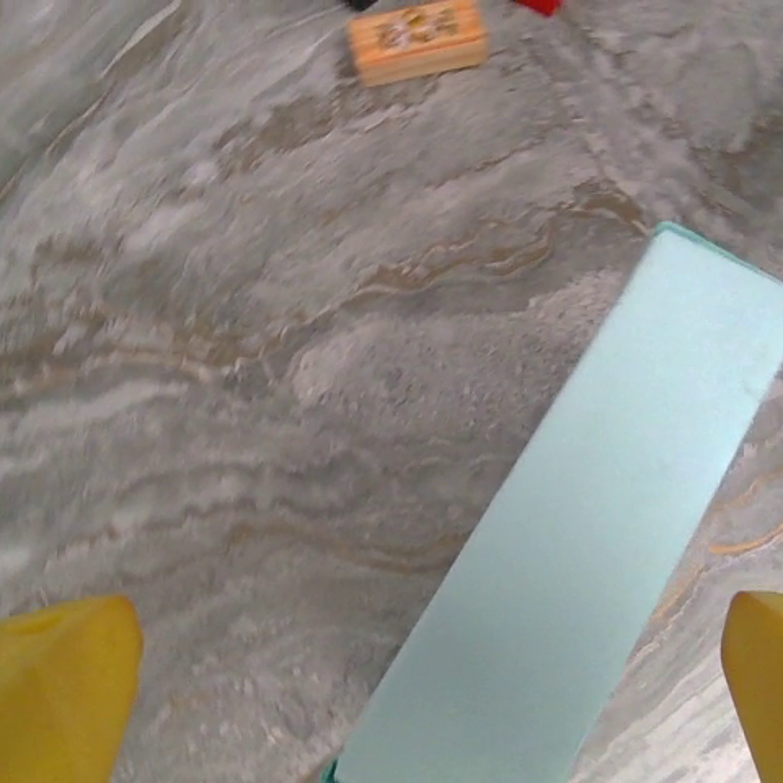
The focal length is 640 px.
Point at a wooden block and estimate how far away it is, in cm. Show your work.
Position in the image: (413, 39)
Edge pixels: (353, 54), (485, 27)
Size in the image = sqrt((485 - 353)^2 + (54 - 27)^2) = 135 px
Physical size ≈ 6.2 cm
Distance = focal length * physical size / size in the image = 640 * 6.2 / 135 = 29.4 cm
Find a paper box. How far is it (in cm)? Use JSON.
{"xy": [584, 539], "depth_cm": 13.8}
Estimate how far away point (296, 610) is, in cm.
23.7
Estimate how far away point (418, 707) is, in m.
0.131
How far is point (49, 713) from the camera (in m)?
0.073
